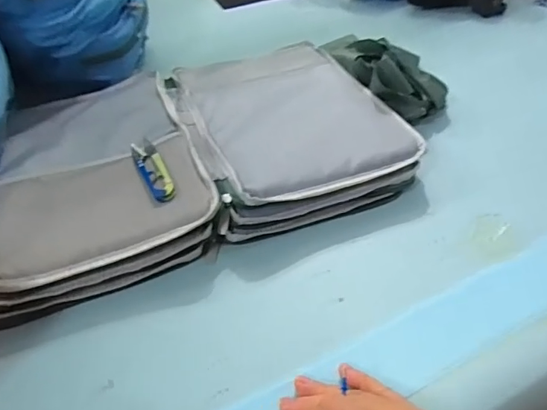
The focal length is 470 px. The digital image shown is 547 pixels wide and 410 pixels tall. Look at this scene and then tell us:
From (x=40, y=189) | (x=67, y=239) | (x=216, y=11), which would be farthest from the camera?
(x=216, y=11)

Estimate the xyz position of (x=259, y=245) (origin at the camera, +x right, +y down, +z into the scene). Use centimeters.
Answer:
(-1.5, 4.2, 49.1)

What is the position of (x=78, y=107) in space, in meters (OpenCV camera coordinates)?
(-0.259, -0.130, 0.629)

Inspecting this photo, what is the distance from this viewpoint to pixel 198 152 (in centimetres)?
52.5

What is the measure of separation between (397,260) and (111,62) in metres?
0.50

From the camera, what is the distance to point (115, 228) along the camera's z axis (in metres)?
0.48

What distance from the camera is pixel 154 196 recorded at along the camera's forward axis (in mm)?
484

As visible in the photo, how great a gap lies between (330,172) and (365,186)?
41 mm

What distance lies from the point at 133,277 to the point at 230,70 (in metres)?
0.34

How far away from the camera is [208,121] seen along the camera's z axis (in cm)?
57.9

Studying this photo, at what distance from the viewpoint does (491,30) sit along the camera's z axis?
0.84m

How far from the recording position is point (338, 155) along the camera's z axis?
1.718 feet

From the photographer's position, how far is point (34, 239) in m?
0.46

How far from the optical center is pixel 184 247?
466 mm

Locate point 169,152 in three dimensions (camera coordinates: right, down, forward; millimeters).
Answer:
(-116, -58, 531)

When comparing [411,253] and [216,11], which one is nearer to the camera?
[411,253]

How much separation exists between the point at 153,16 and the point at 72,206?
1.674 ft

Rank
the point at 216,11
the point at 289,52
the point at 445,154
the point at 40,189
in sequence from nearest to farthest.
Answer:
the point at 40,189 < the point at 445,154 < the point at 289,52 < the point at 216,11

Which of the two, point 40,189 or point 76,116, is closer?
point 40,189

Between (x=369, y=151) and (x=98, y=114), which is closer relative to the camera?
(x=369, y=151)

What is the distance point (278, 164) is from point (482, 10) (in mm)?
586

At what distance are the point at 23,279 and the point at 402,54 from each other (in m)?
0.58

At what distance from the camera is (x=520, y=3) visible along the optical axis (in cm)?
87.0
